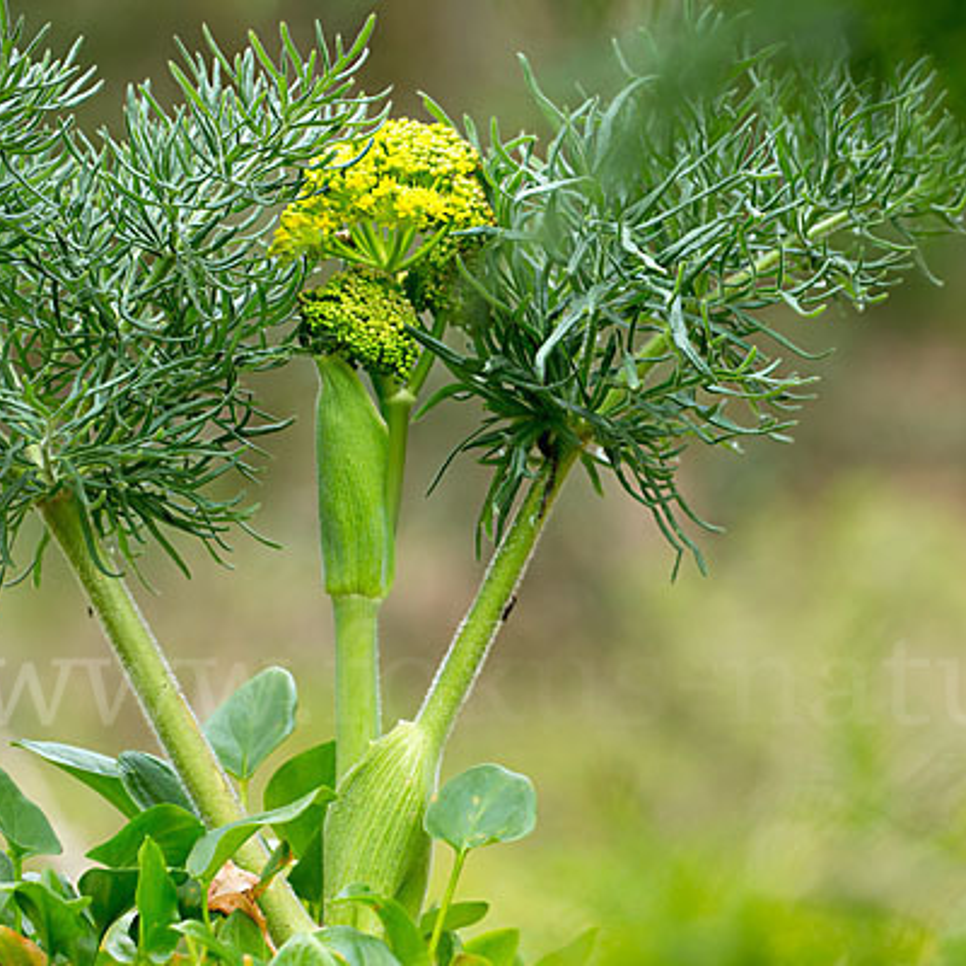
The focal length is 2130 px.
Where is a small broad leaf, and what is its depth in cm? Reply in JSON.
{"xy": [242, 834], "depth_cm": 48.1}
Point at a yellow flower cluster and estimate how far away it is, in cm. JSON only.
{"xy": [387, 191], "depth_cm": 51.3}
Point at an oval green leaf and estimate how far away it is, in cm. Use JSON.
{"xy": [3, 807], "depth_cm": 52.4}
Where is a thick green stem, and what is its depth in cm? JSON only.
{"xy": [138, 665], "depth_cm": 51.3}
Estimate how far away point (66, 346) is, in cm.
50.6
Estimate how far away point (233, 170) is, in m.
0.500
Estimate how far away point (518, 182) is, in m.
0.525
